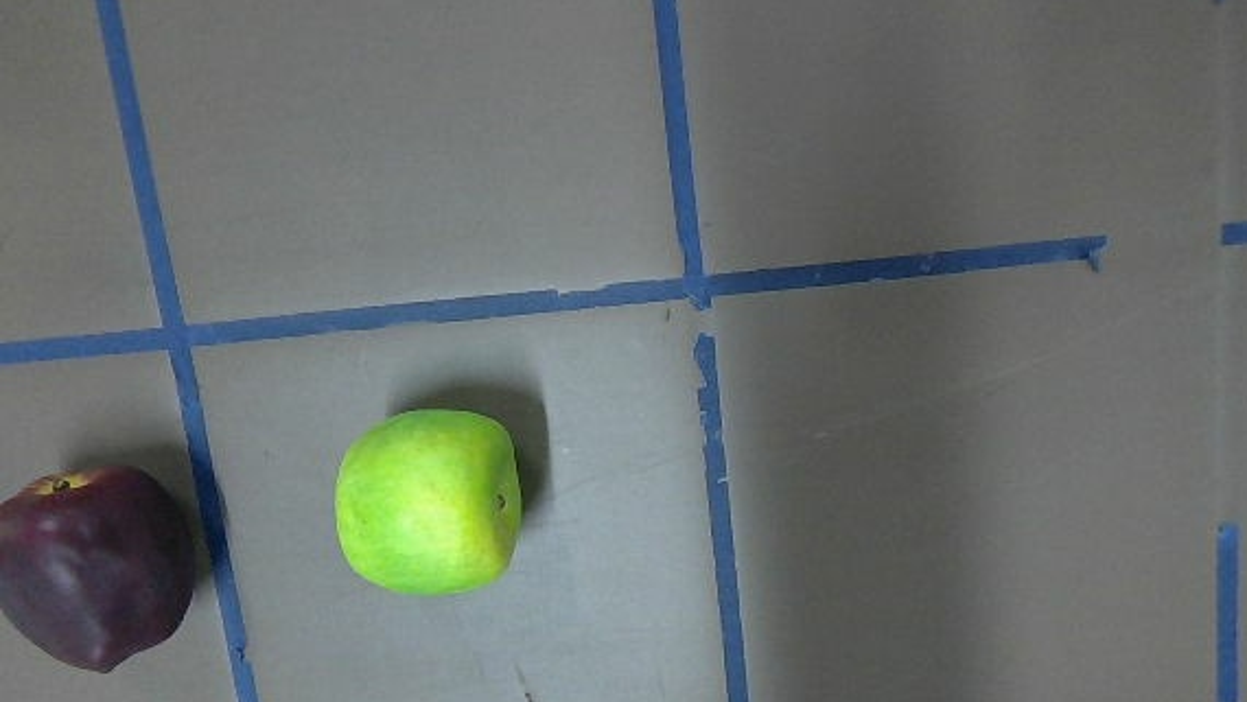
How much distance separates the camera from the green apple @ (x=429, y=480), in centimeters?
Roughly 40.5 cm.
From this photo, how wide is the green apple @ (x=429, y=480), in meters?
Roughly 0.074 m.
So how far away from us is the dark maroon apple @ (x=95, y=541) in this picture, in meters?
Roughly 0.423 m.
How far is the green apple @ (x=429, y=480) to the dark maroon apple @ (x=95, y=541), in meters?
Roughly 0.148 m.
